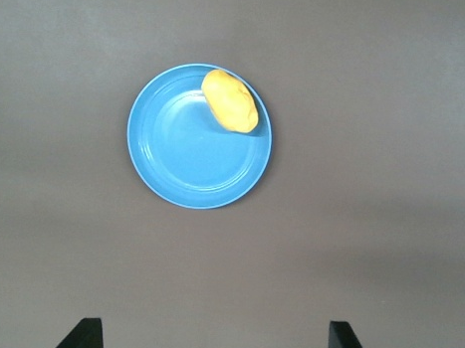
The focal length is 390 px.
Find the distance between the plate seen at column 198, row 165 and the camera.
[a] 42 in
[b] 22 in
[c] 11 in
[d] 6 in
b
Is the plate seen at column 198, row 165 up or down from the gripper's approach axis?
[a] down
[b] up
b
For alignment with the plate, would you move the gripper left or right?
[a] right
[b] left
b
